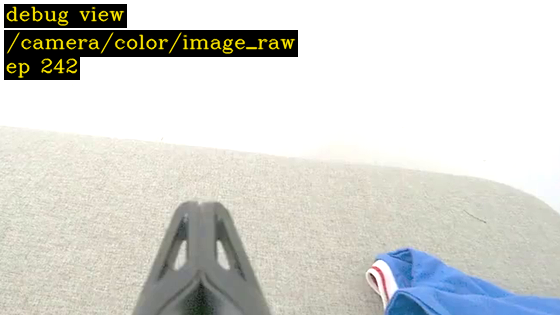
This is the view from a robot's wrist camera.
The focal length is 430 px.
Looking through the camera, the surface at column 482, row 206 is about seventeen inches away.
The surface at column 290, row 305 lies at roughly eleven inches from the camera.
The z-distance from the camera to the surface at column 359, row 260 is thirteen inches.
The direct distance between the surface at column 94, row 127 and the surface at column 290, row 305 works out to seventeen inches.
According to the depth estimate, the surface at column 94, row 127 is twenty-three inches from the camera.
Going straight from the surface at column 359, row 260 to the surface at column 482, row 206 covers seven inches.
